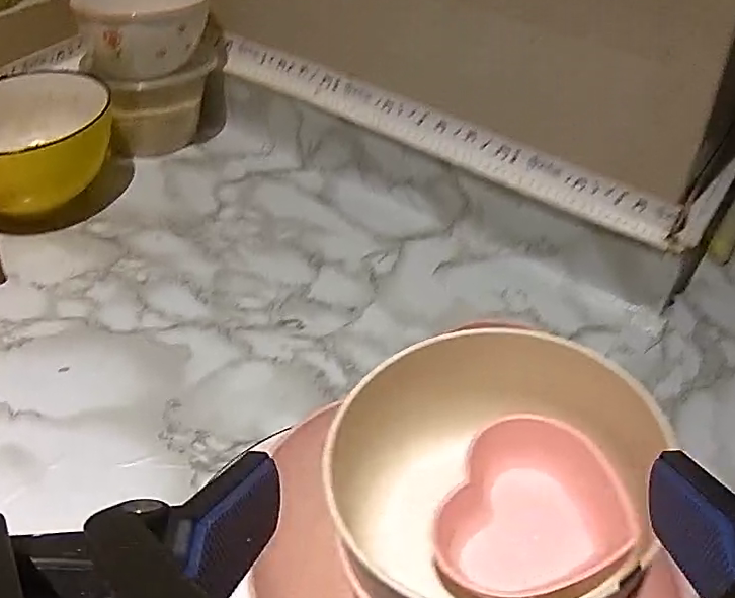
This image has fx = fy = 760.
How far away from the viewer does the point at x=298, y=530 sit? I need it in mm. Reply in plain English.
The depth is 296 mm.

Is the point at x=579, y=2 more remote from the camera than the point at x=417, y=121? Return a boolean.
False

Which would the camera see as farther away: the point at x=571, y=30 or the point at x=165, y=176? Reply in plain English.
The point at x=165, y=176, it's more distant.

Work out how far the point at x=6, y=156 is from the camera's viewpoint. I need it in mm. Reply in plain English.
431 mm or so.

Compute the depth of the point at x=482, y=31 in camera coordinates. I need it in mm. Reply in plain English.
It's 457 mm away.

Distance between the point at x=482, y=31 and the point at x=298, y=530 please
I need it in mm. Reply in plain English.
About 323 mm.

Compute the norm of the vector from the point at x=417, y=121 to the point at x=6, y=156. I need it in mm. Reply in plain English.
I get 279 mm.

